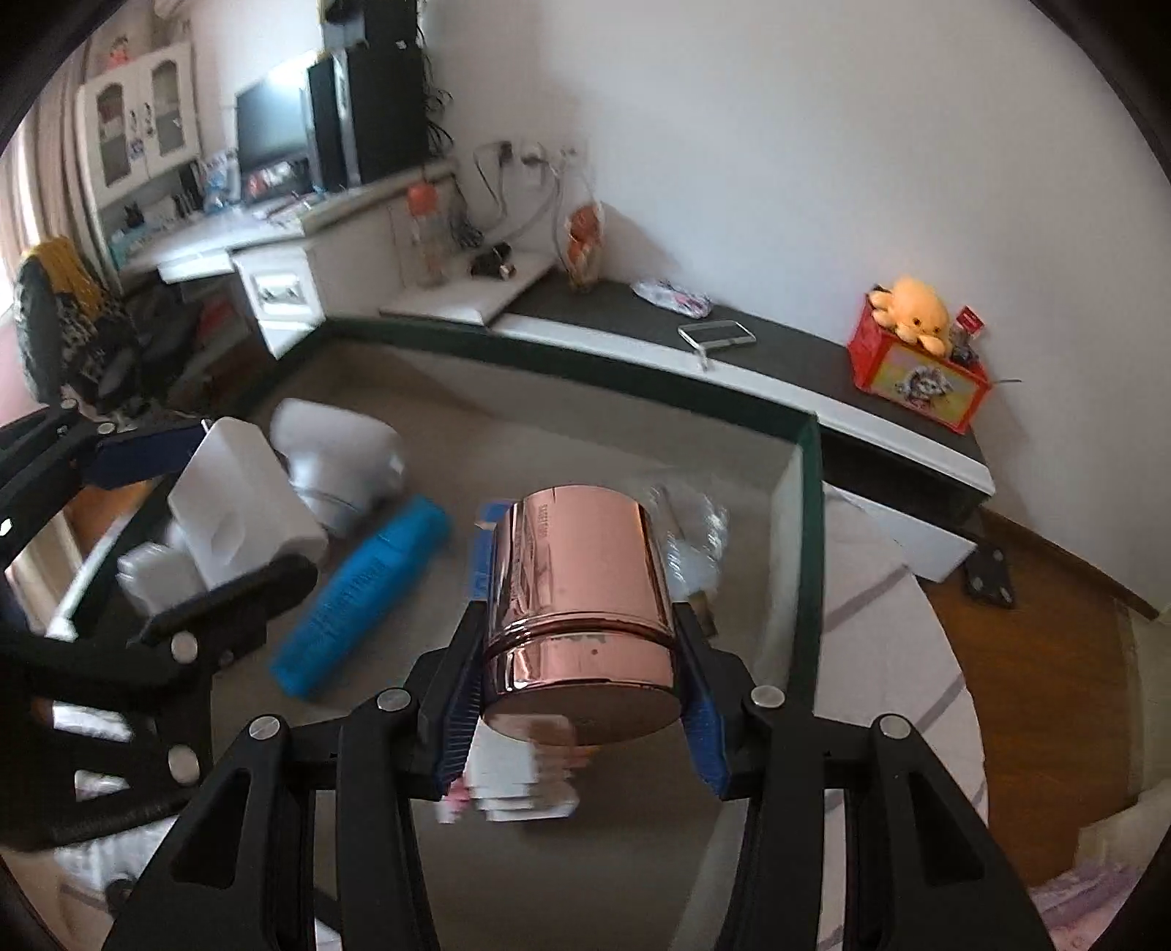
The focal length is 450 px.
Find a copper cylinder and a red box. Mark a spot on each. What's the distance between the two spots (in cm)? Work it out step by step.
Copper cylinder: pixel (579, 641), depth ≈ 8.5 cm
Red box: pixel (945, 391), depth ≈ 70.7 cm
Difference in the image plane ≈ 83.7 cm
Depth difference = 70.7 − 8.5 = 62.2 cm
Straight-line distance = √(difference in the image plane² + depth difference²) = √(83.7² + 62.2²) = 104.3 cm
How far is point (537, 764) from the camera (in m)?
0.11
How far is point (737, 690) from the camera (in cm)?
7.8
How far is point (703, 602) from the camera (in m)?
0.16
